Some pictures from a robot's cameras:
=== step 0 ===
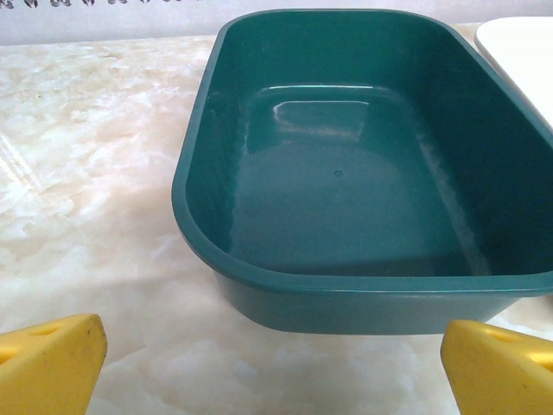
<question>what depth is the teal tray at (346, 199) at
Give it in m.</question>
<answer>about 0.213 metres</answer>
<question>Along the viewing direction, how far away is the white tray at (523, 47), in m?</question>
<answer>about 0.262 metres</answer>
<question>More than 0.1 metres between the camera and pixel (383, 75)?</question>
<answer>yes</answer>
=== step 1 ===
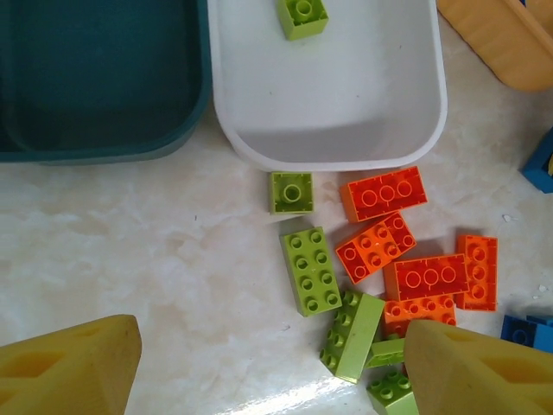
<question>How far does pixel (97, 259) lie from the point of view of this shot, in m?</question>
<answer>about 0.252 metres</answer>
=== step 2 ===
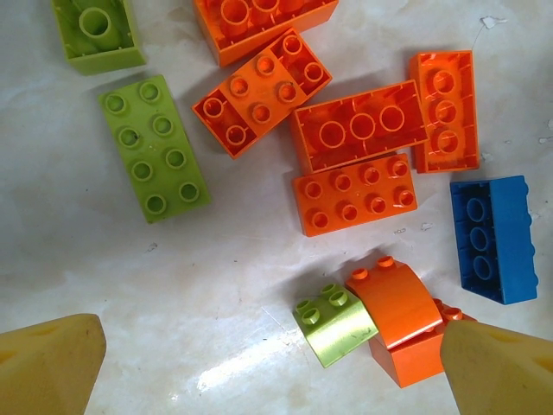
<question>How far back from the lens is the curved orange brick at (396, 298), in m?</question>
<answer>about 0.166 metres</answer>
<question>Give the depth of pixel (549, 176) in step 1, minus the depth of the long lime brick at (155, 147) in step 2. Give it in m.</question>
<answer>0.141 metres</answer>
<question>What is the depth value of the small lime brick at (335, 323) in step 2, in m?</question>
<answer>about 0.158 metres</answer>
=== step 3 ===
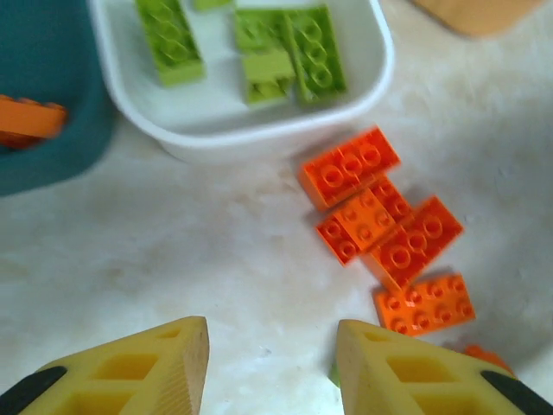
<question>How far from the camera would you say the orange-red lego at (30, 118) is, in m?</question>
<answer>about 0.198 metres</answer>
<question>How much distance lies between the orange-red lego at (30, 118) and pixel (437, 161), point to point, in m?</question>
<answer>about 0.279 metres</answer>
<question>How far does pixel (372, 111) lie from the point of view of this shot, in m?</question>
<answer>about 0.265 metres</answer>
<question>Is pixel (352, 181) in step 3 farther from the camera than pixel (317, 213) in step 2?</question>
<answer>yes</answer>
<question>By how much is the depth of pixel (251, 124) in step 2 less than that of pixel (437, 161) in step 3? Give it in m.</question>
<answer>0.100 metres</answer>
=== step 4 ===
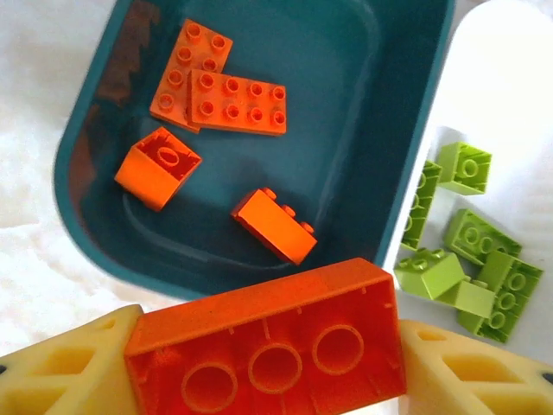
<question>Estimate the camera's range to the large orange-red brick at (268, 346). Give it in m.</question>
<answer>about 0.078 metres</answer>
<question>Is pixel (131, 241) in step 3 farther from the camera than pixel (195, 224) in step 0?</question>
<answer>yes</answer>
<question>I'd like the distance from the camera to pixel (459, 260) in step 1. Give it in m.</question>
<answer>about 0.279 metres</answer>
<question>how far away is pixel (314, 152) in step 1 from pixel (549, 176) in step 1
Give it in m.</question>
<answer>about 0.212 metres</answer>
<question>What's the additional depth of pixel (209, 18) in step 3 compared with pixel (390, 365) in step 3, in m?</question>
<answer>about 0.193 metres</answer>
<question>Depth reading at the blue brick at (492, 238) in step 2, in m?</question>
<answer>about 0.175 metres</answer>
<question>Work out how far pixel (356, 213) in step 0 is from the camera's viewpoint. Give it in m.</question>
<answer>about 0.206 metres</answer>
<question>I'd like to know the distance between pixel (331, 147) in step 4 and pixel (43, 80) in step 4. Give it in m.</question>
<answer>about 0.186 metres</answer>
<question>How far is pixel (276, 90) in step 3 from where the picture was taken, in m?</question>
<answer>about 0.242 metres</answer>
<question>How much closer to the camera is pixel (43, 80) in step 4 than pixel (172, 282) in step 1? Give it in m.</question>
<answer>0.060 metres</answer>
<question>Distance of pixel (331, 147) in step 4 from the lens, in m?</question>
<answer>about 0.243 metres</answer>
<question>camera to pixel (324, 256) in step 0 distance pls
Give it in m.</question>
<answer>about 0.185 metres</answer>
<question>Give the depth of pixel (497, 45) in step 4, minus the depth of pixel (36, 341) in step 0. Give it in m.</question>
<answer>0.165 metres</answer>
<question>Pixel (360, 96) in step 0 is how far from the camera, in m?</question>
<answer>about 0.290 metres</answer>
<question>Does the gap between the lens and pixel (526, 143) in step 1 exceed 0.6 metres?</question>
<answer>no</answer>
